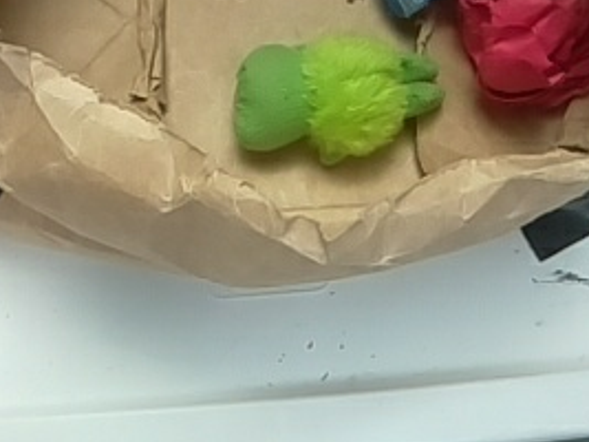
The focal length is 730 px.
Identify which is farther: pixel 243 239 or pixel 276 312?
pixel 276 312

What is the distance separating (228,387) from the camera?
279mm

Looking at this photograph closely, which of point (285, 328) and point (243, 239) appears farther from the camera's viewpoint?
point (285, 328)

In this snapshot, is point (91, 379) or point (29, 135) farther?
point (91, 379)

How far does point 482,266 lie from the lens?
0.974 ft

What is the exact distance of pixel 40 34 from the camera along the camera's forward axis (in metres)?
0.289

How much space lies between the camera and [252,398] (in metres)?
0.280

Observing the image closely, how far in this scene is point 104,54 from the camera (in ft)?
0.951

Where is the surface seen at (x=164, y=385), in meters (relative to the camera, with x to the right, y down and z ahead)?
(-0.050, 0.064, 0.277)

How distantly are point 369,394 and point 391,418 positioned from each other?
0.041 ft

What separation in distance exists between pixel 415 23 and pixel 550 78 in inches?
2.46

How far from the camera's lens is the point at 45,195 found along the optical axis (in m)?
0.172

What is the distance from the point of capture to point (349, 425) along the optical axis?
28.1 centimetres

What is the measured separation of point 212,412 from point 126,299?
0.182 feet

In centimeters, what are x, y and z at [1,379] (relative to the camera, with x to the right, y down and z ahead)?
(-11.4, 6.1, 27.1)

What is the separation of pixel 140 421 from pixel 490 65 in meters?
0.184

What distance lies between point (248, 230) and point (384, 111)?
0.374 feet

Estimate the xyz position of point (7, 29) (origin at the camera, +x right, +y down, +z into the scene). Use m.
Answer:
(-0.115, -0.078, 0.288)

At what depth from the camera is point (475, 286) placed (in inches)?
11.63

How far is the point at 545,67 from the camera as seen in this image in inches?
10.60
